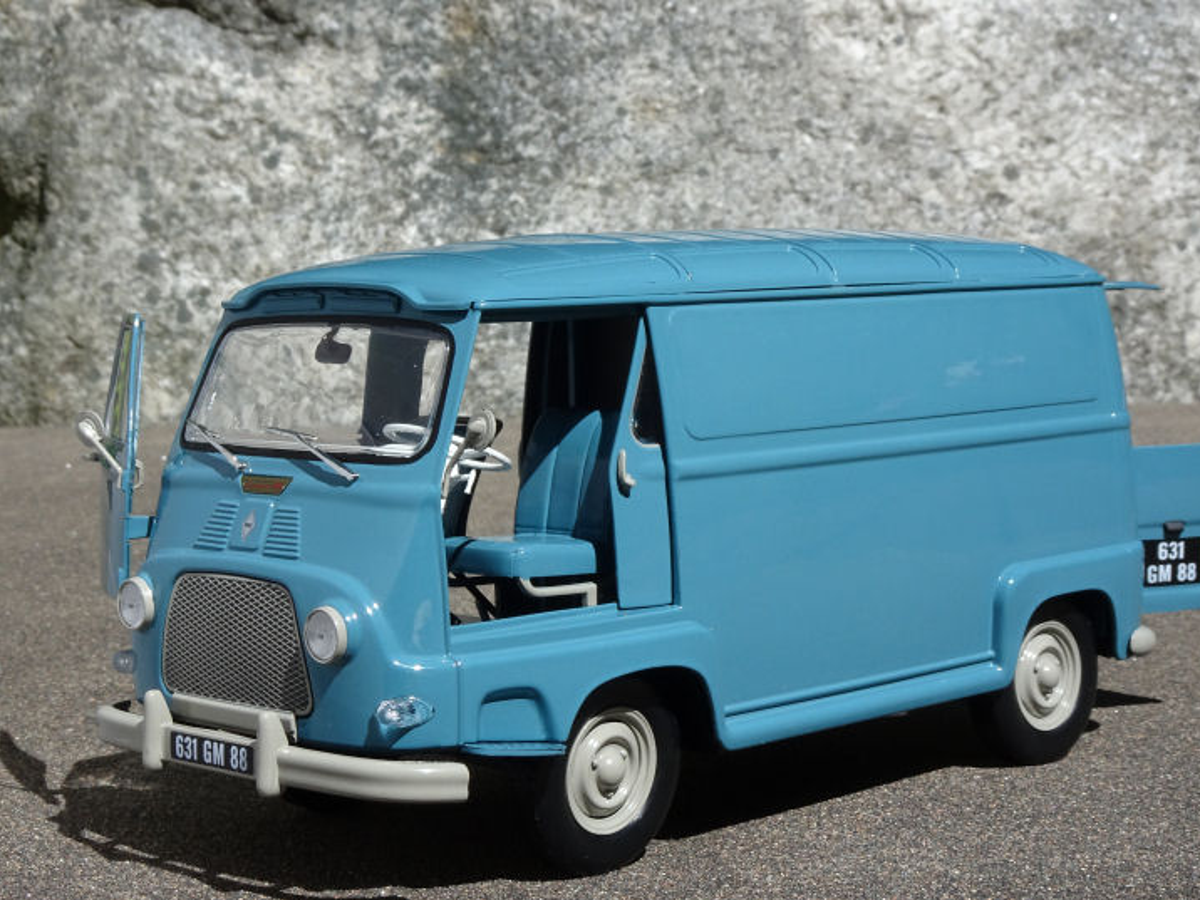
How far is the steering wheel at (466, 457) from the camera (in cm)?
43.0
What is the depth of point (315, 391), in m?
0.433
